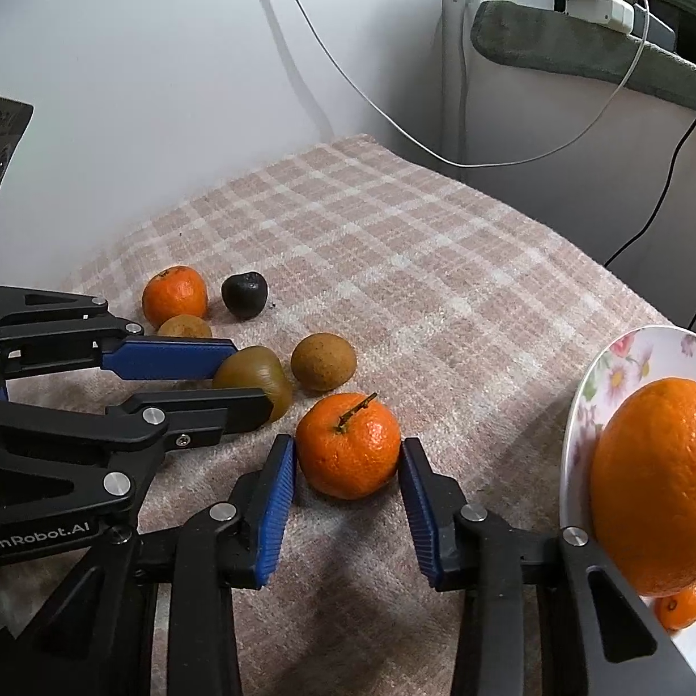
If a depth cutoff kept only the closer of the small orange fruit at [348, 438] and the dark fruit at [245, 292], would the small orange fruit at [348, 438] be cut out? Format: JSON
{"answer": "no"}
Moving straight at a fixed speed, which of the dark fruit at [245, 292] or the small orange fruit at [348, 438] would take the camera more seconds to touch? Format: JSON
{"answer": "the dark fruit"}
